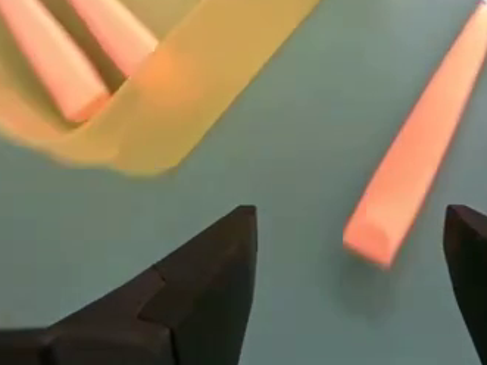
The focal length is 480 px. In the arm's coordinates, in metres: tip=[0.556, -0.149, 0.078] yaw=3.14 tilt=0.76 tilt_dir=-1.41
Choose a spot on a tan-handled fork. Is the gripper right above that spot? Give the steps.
Tan-handled fork: pixel (428, 128)
Spot straight below the gripper: (375, 267)
Gap right in the image ≈ 0.022 m
Gap up in the image ≈ 0.049 m
Image right, in the arm's axes = (cos(yaw), sin(yaw)) = (cos(3.14), sin(3.14)) = (-1.000, 0.002)
Image up, in the arm's axes = (-sin(yaw), cos(yaw)) = (-0.002, -1.000)
Move = gap right * image right + gap up * image up = 0.022 * (-1.000, 0.002) + 0.049 * (-0.002, -1.000) = (-0.022, -0.049) m
Target = tip + move = (0.556, -0.149) + (-0.022, -0.049) = (0.534, -0.198) m
Distance to move = sqrt((-0.022)^2 + (-0.049)^2) = 0.054 m
Lined up (within 0.02 m)? 0.054 >= 0.02, so no
